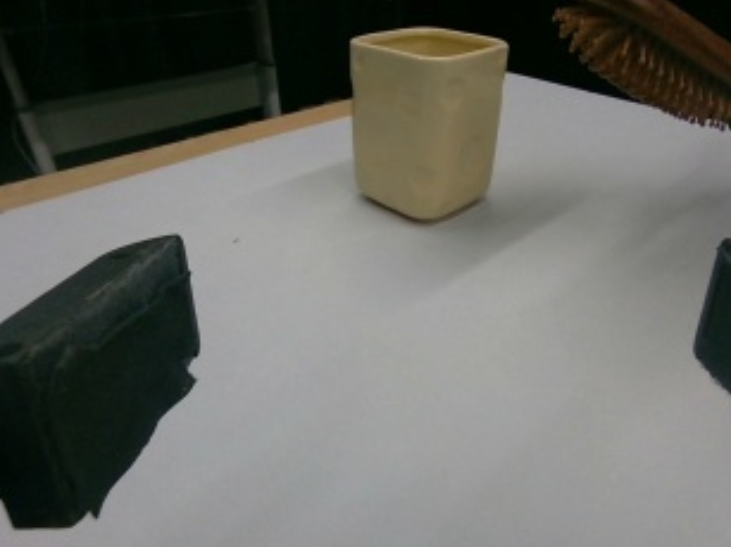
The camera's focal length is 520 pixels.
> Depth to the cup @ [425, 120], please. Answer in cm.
30.6 centimetres
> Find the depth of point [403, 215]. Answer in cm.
36.4 centimetres
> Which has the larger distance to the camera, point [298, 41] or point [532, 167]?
point [298, 41]
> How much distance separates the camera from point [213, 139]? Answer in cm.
54.3 centimetres
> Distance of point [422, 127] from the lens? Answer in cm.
30.9 centimetres
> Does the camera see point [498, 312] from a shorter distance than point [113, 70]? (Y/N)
Y
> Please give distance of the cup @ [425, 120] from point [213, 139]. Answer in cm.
30.8 centimetres
